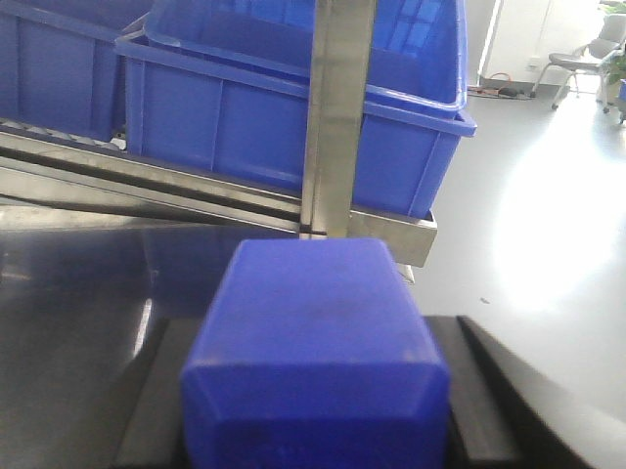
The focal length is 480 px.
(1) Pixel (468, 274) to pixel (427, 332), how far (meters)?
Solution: 1.837 meters
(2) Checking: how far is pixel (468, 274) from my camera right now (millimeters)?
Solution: 1818 millimeters
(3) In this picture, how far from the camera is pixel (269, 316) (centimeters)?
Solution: 8.5 centimeters
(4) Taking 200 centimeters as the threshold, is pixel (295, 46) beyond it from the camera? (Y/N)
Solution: N
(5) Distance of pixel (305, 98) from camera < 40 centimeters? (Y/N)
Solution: N
